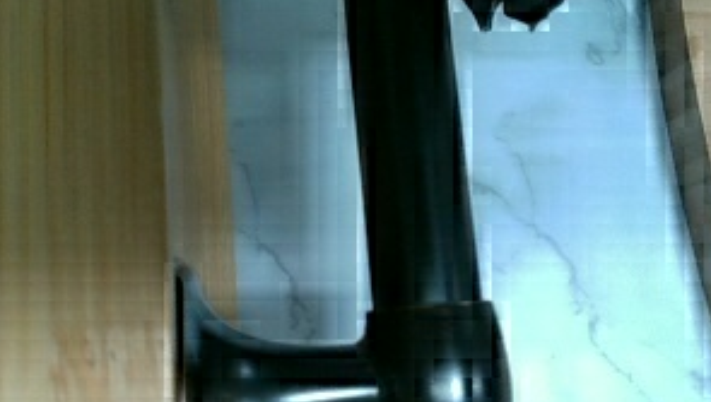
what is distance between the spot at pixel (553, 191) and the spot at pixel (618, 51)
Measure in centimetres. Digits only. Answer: 5.4
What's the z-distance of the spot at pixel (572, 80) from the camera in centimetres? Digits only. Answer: 24.2
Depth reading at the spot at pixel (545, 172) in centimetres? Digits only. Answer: 23.5
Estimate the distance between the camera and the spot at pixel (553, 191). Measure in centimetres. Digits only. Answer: 23.3
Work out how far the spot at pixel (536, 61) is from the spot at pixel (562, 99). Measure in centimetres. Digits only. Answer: 1.5
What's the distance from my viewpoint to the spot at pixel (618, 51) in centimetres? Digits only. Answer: 24.5
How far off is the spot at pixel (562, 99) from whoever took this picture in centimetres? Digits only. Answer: 24.1
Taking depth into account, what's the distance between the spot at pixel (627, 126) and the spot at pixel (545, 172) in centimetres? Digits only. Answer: 3.3
